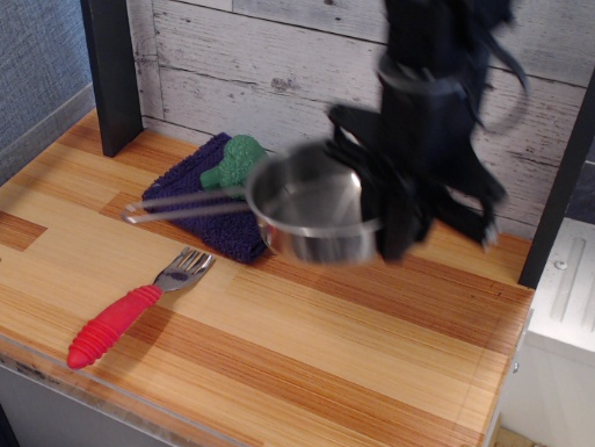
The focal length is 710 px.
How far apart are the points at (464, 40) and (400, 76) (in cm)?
2.9
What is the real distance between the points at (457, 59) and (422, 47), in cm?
1.9
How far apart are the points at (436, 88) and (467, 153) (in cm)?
5.3
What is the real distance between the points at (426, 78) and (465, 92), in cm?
3.2
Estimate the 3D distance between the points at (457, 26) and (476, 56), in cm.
1.7
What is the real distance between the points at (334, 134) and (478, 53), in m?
0.10
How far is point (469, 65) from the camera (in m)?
0.31
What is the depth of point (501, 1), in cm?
28.6
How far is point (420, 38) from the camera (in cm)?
29.2
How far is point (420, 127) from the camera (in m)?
0.32
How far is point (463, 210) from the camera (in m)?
0.34
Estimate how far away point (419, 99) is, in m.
0.30
